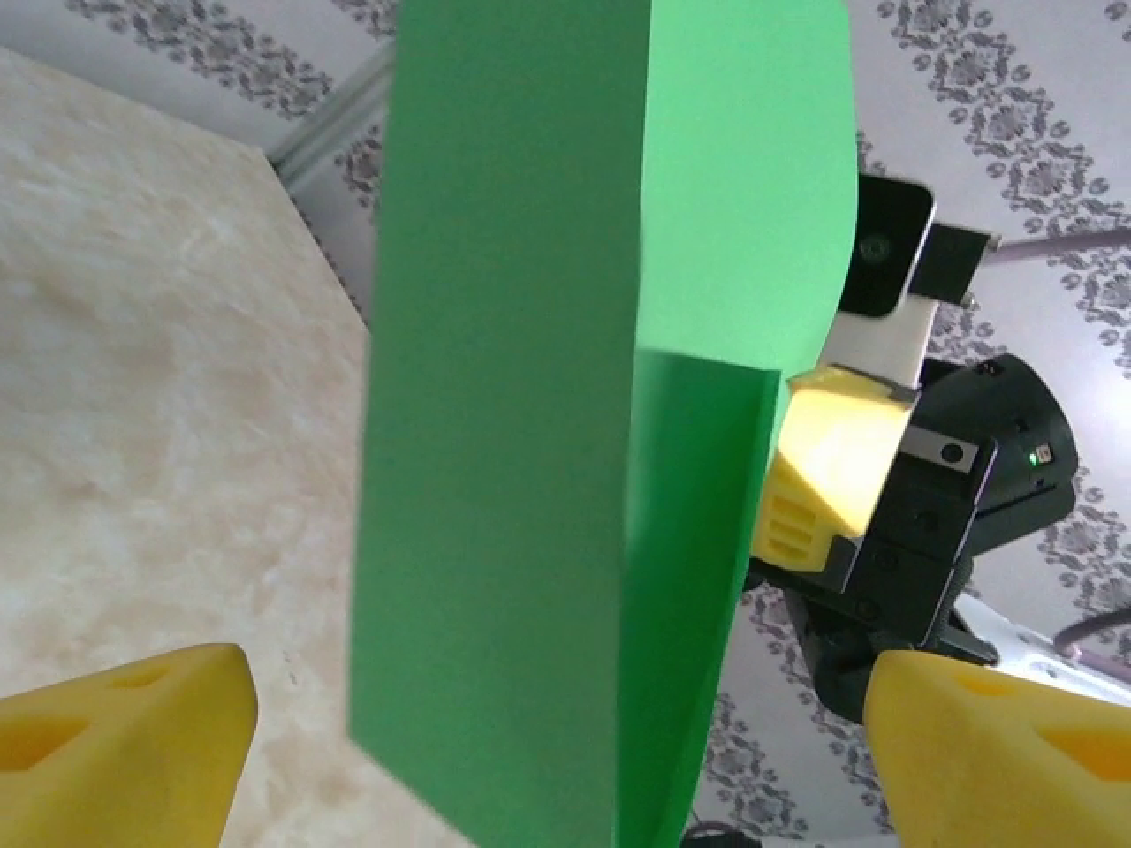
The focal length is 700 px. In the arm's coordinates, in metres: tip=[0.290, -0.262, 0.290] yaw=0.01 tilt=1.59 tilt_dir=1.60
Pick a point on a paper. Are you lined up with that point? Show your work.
Paper: pixel (513, 407)
Where the gripper would land, going straight down: (559, 683)
Offset right in the image ≈ -0.031 m
Offset up in the image ≈ 0.014 m
Image right, in the arm's axes = (cos(yaw), sin(yaw)) = (cos(0.01), sin(0.01)) = (1.000, 0.010)
Image up, in the arm's axes = (-sin(yaw), cos(yaw)) = (-0.010, 1.000)
Move = offset right × image right + offset up × image up = -0.031 × (1.000, 0.010) + 0.014 × (-0.010, 1.000) = (-0.031, 0.014) m
Target = tip + move = (0.290, -0.262) + (-0.031, 0.014) = (0.259, -0.248) m
Distance to move = √((-0.031)² + 0.014²) = 0.034 m
Lined up (within 0.02 m)? 0.034 ≥ 0.02, so no
